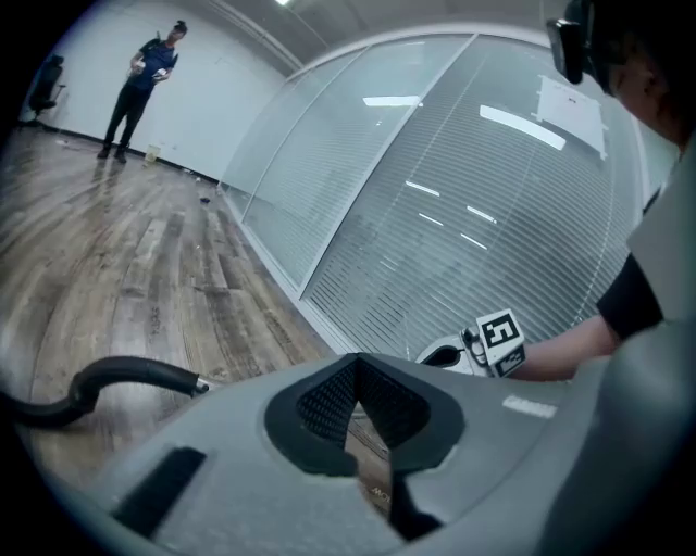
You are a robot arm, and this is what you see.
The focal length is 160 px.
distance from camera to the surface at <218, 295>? approx. 20.4in
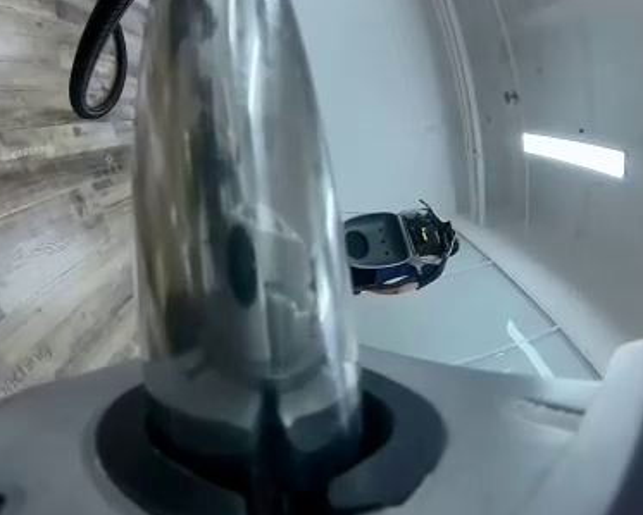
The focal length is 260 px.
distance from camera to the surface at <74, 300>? approx. 19.8in
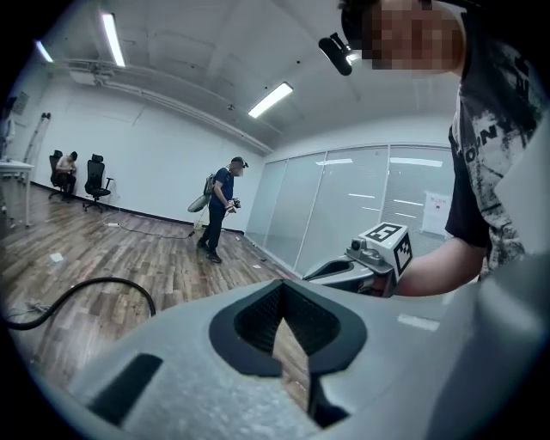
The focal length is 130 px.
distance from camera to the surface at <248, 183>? approx. 153.2in
